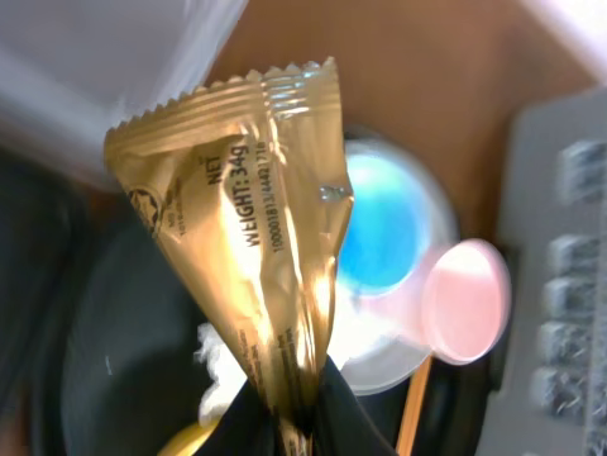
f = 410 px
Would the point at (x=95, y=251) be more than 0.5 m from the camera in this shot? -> No.
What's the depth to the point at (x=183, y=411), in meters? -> 0.261 m.
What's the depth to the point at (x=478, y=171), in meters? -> 0.426 m.
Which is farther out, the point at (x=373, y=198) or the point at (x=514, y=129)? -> The point at (x=514, y=129).
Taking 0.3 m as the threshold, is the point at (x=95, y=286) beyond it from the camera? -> No.
